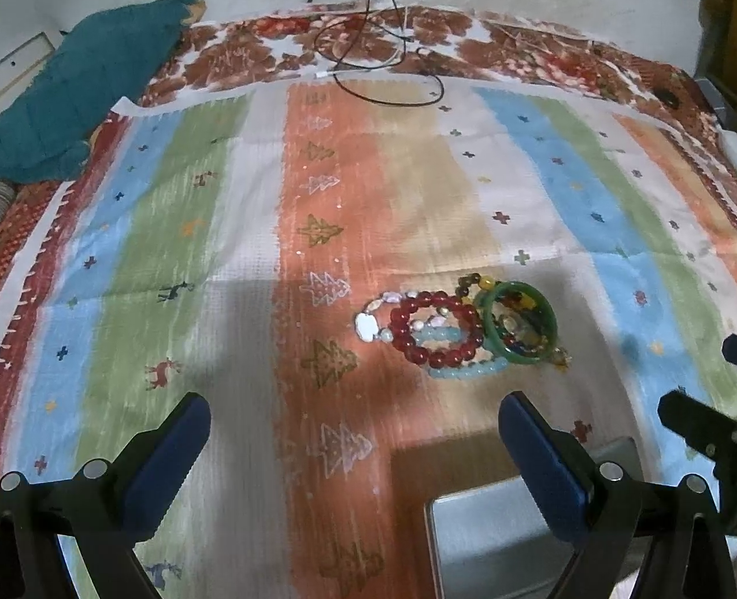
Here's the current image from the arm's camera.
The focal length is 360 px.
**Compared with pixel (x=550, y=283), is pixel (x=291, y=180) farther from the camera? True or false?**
True.

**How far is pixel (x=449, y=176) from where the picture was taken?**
0.380 metres.

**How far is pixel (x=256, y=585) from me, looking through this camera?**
0.160 metres.

